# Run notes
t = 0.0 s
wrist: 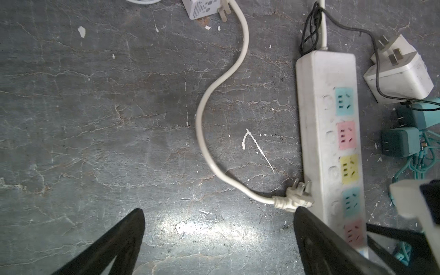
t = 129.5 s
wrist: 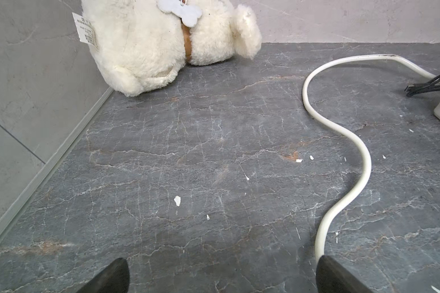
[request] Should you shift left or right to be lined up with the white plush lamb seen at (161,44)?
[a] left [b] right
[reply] [a]
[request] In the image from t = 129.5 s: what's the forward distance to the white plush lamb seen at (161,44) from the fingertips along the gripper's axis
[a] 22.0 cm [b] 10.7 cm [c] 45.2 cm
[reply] [a]
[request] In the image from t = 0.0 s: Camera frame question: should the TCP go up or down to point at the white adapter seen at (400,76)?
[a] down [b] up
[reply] [b]
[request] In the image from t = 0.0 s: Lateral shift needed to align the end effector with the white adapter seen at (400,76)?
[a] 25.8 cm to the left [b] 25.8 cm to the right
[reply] [b]
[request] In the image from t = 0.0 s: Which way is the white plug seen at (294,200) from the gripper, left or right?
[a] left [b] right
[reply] [b]
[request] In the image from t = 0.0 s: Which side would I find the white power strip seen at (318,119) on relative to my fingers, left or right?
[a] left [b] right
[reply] [b]
